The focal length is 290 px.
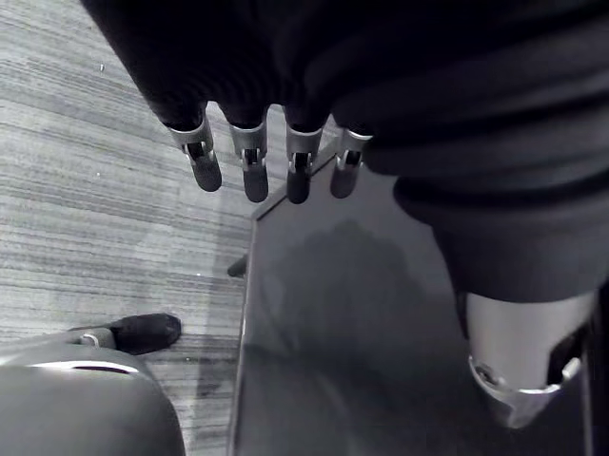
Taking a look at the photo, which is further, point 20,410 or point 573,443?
point 20,410

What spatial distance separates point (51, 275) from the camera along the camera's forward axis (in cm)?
48.0

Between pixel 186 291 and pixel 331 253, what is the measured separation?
0.444 metres

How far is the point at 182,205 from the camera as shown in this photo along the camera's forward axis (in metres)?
0.591

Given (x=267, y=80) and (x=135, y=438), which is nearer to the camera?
(x=267, y=80)

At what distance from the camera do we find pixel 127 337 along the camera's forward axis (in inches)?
19.17

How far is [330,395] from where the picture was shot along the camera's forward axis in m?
0.205

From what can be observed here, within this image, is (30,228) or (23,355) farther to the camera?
(30,228)

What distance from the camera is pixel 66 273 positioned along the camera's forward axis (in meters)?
0.489

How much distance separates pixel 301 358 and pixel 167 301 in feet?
1.337

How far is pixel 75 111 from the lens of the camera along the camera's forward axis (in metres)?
0.529

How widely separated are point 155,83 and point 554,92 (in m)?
0.079

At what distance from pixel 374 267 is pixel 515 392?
4.57 inches

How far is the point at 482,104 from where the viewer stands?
43mm

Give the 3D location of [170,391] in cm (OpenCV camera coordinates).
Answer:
(-26.5, 29.2, 53.9)

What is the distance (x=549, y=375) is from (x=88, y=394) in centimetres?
17.7

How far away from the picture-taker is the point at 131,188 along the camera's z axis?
552 mm

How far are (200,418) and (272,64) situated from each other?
2.171 ft

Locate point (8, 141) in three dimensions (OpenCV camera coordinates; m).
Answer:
(-0.511, -0.160, 0.476)

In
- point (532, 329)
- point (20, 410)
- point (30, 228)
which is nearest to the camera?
point (532, 329)

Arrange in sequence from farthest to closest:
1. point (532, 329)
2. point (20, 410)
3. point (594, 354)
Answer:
1. point (20, 410)
2. point (594, 354)
3. point (532, 329)

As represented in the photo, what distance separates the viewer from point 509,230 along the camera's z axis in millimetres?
50

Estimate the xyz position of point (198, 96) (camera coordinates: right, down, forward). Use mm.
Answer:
(-29, -35, 72)
